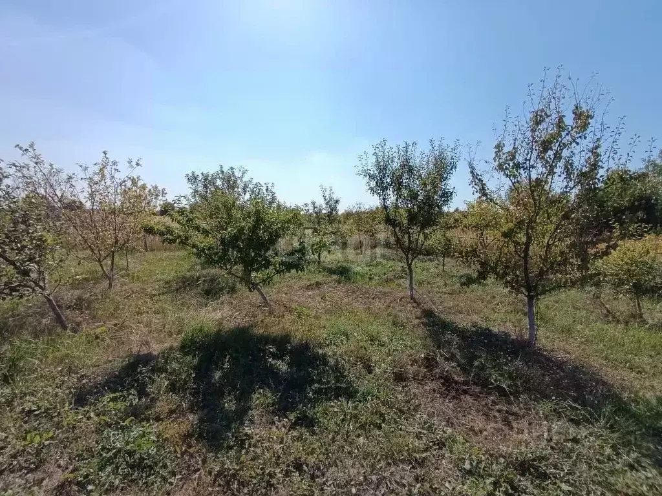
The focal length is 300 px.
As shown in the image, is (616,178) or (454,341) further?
(454,341)

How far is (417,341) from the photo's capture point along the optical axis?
5297 millimetres

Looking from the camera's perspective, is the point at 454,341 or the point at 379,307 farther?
the point at 379,307

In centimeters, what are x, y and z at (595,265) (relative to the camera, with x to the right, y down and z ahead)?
(449, 29, 514)

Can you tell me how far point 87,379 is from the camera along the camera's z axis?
4117mm

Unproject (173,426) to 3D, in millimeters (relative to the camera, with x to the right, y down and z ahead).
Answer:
(-1762, 2000, 3383)

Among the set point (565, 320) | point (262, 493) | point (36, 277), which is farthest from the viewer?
point (565, 320)

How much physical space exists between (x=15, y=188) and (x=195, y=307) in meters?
3.85

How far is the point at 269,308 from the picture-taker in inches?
258

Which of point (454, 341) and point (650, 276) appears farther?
point (650, 276)

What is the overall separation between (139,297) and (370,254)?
352 inches

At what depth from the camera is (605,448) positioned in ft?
9.84

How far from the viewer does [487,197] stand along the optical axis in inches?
206

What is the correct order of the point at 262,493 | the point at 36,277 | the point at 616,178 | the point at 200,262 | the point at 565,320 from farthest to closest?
the point at 200,262 → the point at 565,320 → the point at 36,277 → the point at 616,178 → the point at 262,493

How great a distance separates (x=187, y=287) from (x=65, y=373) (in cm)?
399

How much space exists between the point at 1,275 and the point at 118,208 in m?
3.56

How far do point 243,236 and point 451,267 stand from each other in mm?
8393

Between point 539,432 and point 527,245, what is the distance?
2758 mm

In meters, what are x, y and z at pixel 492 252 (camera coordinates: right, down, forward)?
(2.93, 0.09, 5.48)

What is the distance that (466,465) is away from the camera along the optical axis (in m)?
2.88

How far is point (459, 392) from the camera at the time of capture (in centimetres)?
412

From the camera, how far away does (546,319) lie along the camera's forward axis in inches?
259

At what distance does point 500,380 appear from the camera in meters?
4.21
